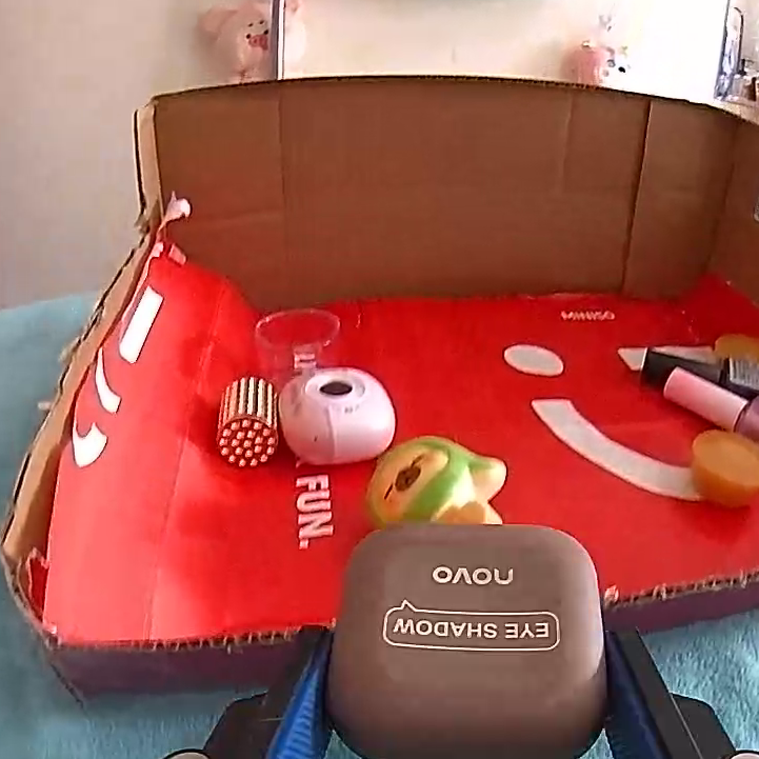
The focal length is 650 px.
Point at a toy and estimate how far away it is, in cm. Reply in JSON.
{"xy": [426, 477], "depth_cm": 20.7}
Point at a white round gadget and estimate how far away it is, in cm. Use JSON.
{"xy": [333, 416], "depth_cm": 24.8}
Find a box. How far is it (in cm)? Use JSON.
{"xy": [362, 187], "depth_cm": 33.6}
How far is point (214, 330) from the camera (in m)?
0.30
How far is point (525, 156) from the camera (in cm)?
34.2
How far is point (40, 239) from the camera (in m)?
1.15
